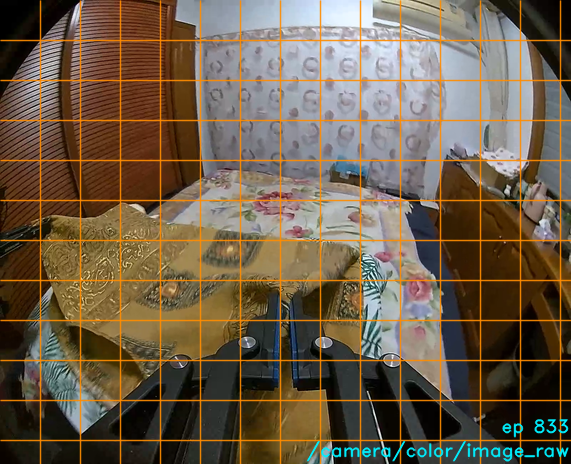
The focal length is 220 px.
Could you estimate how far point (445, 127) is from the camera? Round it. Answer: 1.4 m or so.
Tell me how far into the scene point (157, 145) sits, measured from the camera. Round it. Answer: About 1.0 m from the camera.
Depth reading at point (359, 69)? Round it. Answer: 1.3 m, roughly.
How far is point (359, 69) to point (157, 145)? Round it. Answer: I get 1.6 m.
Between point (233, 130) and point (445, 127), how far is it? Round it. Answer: It's about 2.0 m.
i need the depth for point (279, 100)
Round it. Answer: Roughly 1.6 m.
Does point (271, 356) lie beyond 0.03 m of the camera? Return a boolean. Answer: true
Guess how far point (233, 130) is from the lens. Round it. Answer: 1.9 m, roughly.
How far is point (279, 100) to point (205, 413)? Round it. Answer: Around 2.0 m, point to point.
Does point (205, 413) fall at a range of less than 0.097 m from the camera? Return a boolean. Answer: true
